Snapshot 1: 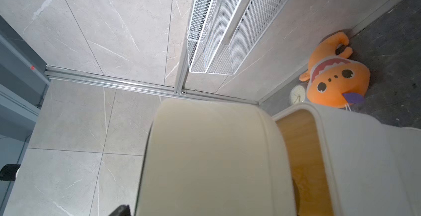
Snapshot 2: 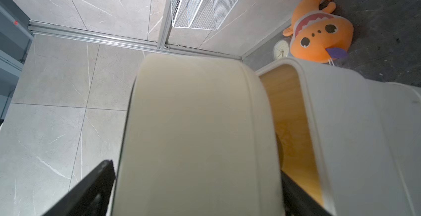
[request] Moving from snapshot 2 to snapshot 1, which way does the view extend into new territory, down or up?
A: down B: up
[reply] B: up
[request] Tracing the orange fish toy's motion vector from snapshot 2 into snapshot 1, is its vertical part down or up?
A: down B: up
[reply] A: down
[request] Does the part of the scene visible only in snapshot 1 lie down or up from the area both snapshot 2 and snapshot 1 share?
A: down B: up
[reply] B: up
